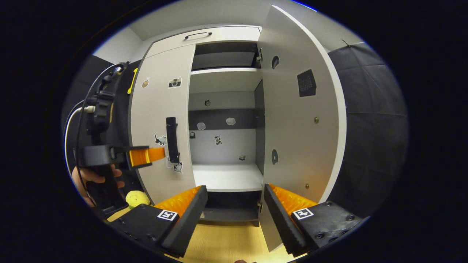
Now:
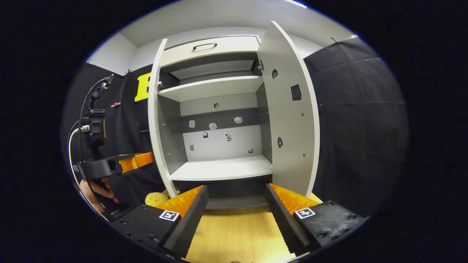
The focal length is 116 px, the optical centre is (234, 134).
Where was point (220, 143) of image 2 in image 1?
[208, 146]
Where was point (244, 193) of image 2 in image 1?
[229, 205]
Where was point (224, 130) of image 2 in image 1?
[213, 131]
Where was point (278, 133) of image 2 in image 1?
[274, 141]
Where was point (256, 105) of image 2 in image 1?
[252, 106]
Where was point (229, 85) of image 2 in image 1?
[221, 79]
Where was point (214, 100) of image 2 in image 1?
[206, 96]
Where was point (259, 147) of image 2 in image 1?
[253, 154]
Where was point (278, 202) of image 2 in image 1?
on the gripper
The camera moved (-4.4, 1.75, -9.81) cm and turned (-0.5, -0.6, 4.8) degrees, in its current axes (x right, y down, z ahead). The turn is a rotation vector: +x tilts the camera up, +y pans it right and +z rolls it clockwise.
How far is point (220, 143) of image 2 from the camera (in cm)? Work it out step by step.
In image 1: (208, 146)
Lens distortion: small
Without the rotation = (208, 146) rotated by (0.5, 0.6, -4.8) degrees = (210, 147)
Disparity in x = 210 - 220 = -10 px
Pixels from centre = 210 - 234 = -24 px
Depth = (focal length * move right - pixels from centre * move ahead) / disparity = (116 * (-4.4) - (-24) * (-9.81)) / (-10) = (-510.4 - 235.44) / (-10) = -745.84 / (-10) = 74.6 cm
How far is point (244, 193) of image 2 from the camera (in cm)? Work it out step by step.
In image 1: (229, 205)
Lens distortion: too large to triangulate
Depth: about 58.6 cm
